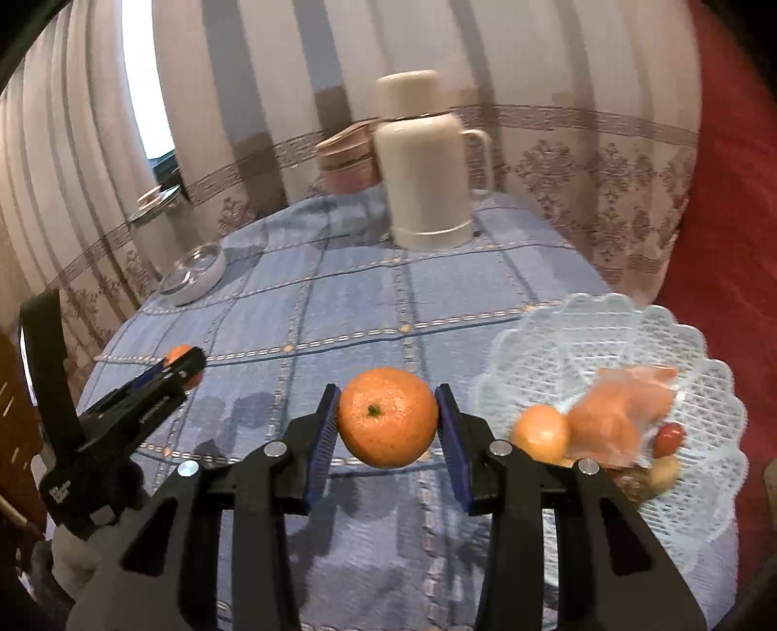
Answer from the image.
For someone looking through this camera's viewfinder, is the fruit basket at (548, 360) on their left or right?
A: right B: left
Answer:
A
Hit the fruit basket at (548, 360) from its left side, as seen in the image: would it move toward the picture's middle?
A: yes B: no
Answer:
B
